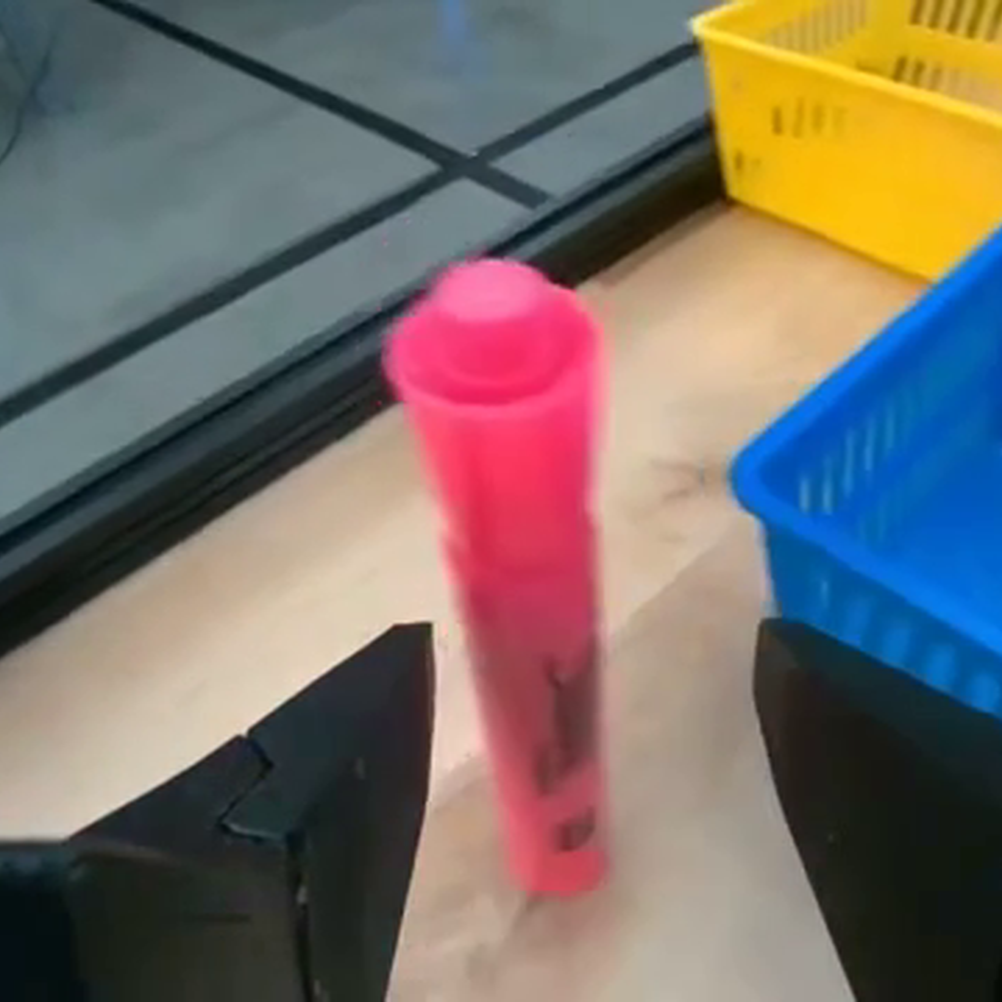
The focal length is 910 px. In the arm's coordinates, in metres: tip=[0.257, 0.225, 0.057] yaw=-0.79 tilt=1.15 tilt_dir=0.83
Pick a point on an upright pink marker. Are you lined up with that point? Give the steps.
Upright pink marker: at (521, 560)
Going straight down, the gripper lands at: (603, 666)
Gap right in the image ≈ -0.007 m
Gap up in the image ≈ -0.004 m
Image right, in the arm's axes = (cos(yaw), sin(yaw)) = (cos(-0.79), sin(-0.79)) = (0.704, -0.710)
Image up, in the arm's axes = (-sin(yaw), cos(yaw)) = (0.710, 0.704)
Move = gap right × image right + gap up × image up = -0.007 × (0.704, -0.710) + (-0.004) × (0.710, 0.704) = (-0.008, 0.002) m
Target = tip + move = (0.257, 0.225) + (-0.008, 0.002) = (0.249, 0.227) m
Length of the move = √((-0.008)² + 0.002²) = 0.008 m
Lined up (within 0.02 m)? 0.008 < 0.02, so yes
